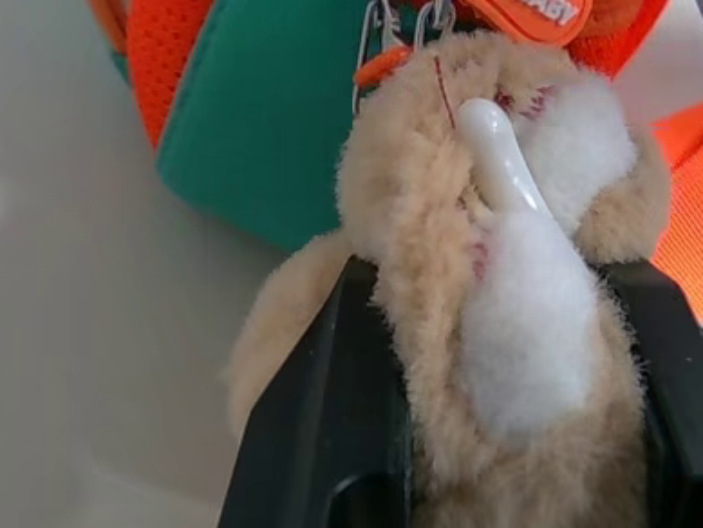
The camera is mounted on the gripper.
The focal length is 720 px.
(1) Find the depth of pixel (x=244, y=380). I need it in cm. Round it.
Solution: Somewhere near 9 cm.
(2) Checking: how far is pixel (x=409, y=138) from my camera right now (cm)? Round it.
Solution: It's about 7 cm away.
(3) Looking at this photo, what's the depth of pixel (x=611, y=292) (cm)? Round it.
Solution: I'd say 7 cm.
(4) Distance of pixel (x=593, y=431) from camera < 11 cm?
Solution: Yes.
